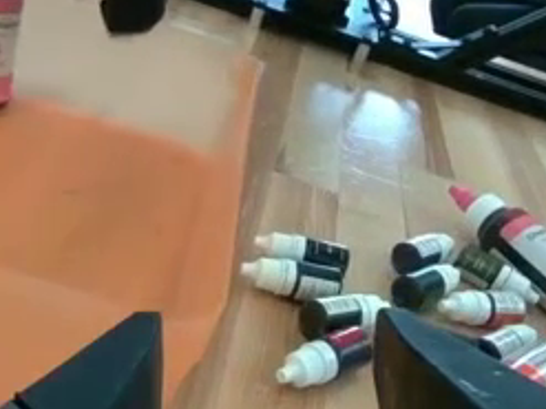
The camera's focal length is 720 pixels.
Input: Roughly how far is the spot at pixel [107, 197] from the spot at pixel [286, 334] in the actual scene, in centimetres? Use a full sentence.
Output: The distance of the spot at pixel [107, 197] from the spot at pixel [286, 334] is about 12.1 cm.
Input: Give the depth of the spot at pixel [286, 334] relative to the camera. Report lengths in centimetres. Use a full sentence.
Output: The camera is separated from the spot at pixel [286, 334] by 32.9 cm.
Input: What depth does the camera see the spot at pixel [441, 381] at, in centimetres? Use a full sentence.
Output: The range from the camera to the spot at pixel [441, 381] is 8.3 cm.
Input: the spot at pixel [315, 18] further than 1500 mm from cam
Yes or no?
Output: No.
